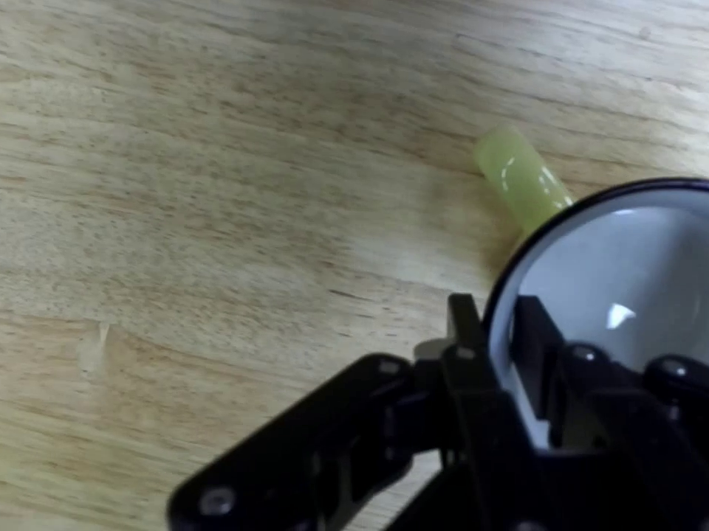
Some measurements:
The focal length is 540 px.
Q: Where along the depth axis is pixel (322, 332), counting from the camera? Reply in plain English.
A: Measured from the camera, pixel (322, 332) is 245 mm away.
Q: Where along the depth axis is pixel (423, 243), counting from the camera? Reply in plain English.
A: Measured from the camera, pixel (423, 243) is 229 mm away.
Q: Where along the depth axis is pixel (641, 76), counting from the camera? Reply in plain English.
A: Measured from the camera, pixel (641, 76) is 203 mm away.
